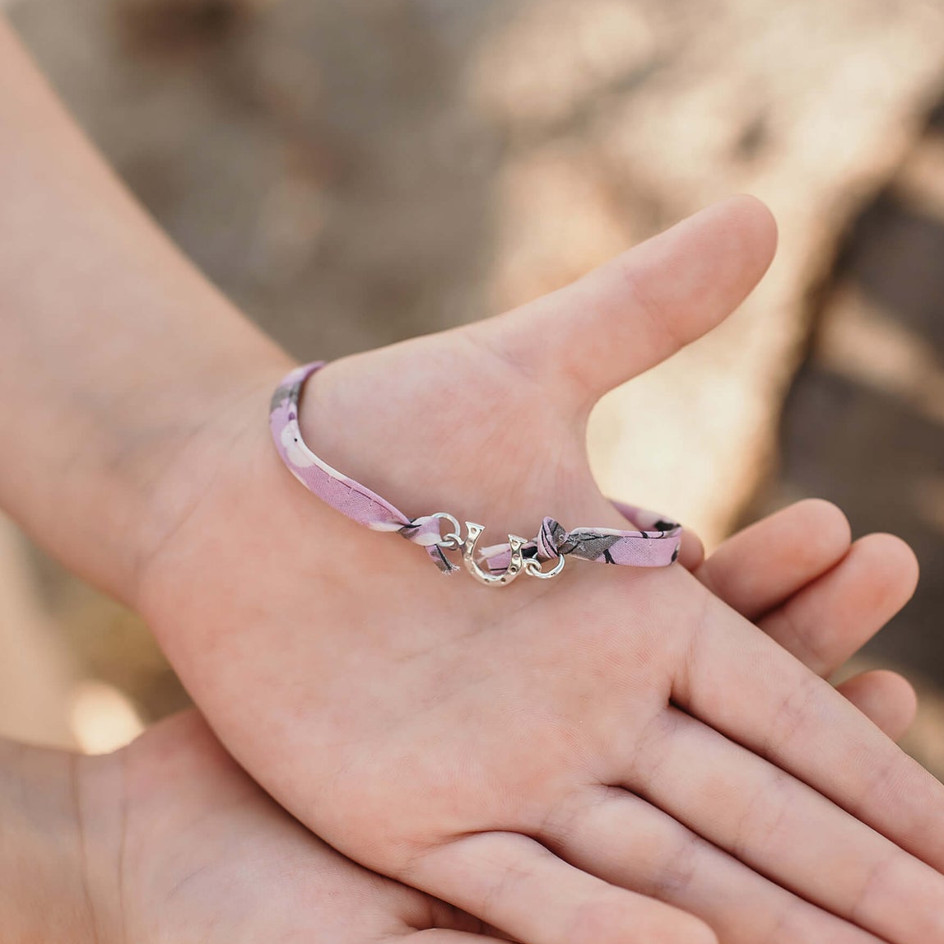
the bracelet at pixel (448,528) depth value - 26.4 cm
the spot at (77,812) depth from viewpoint - 26.7 cm
estimated depth of the spot at (408,667) - 26.1 cm
depth reading for the spot at (397,904) - 24.6 cm
estimated 3D distance, the spot at (527,834) to the bracelet at pixel (448,528) - 4.6 cm
